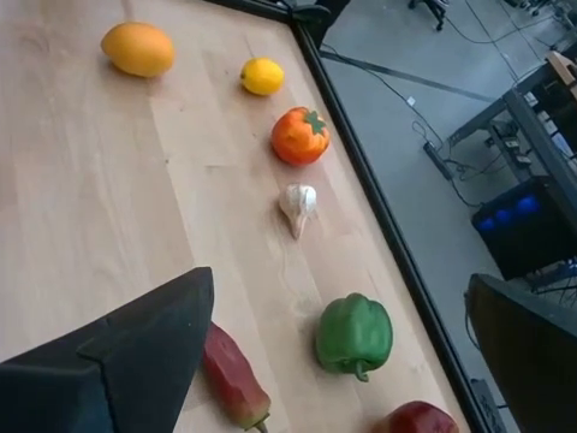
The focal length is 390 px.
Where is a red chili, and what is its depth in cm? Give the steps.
Position in the image: (233, 375)
Edge pixels: (213, 392), (252, 370)
Apparent size = √((252 − 213)² + (392 − 370)²) = 45 px
True size ≈ 3.7 cm
Distance = focal length × true size / apparent size = 390 × 3.7 / 45 = 32.1 cm
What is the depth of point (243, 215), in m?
0.467
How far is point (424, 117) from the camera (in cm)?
287.2
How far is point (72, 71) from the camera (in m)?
0.430
